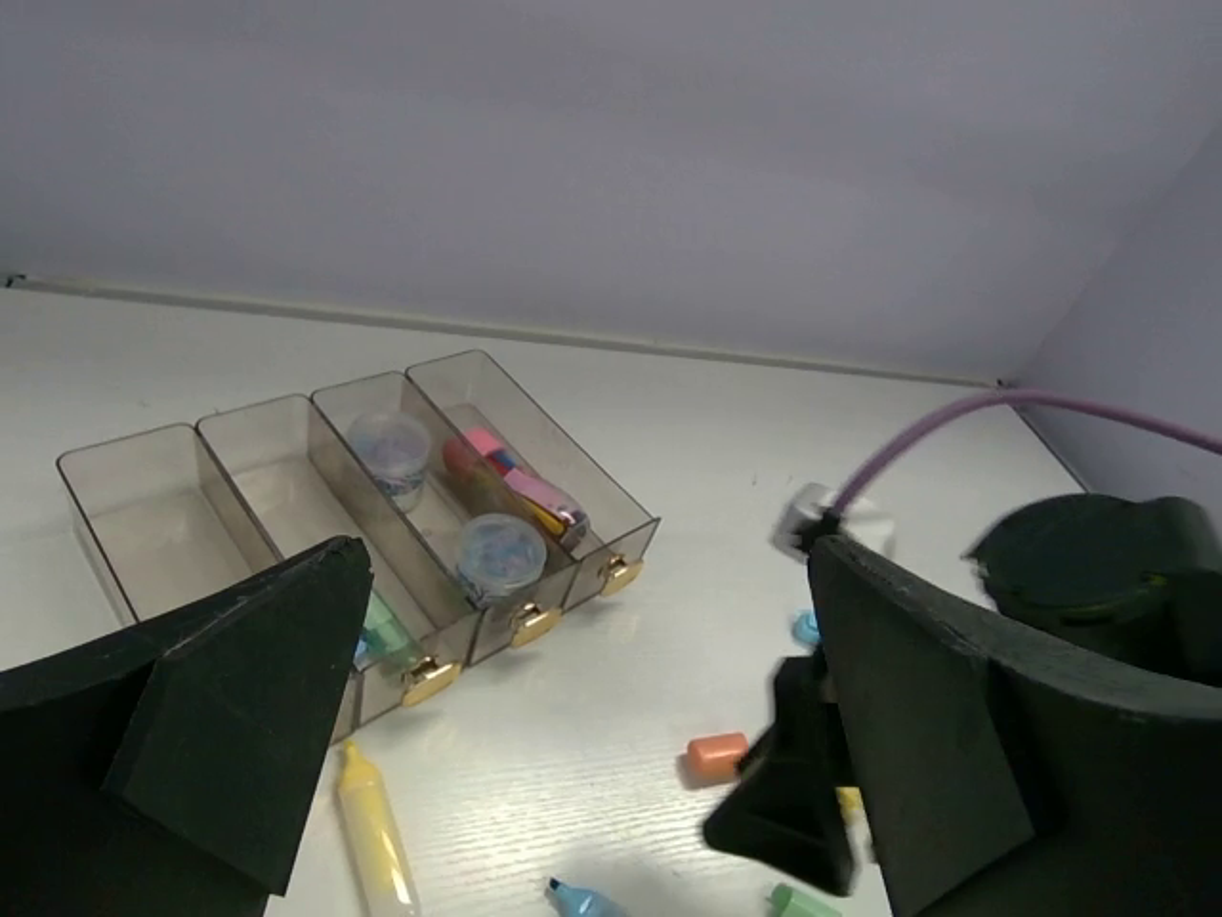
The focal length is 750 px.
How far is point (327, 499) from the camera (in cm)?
55.0
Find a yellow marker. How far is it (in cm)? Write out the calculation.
Position in the image: (375, 841)
Endpoints: (347, 838), (395, 825)
Apparent size = √((395 - 347)² + (838 - 825)²) = 50 px
Physical size ≈ 2.5 cm
Depth = focal length × physical size / apparent size = 750 × 2.5 / 50 = 37.5 cm
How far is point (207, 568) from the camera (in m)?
0.483
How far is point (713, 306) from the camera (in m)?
0.848
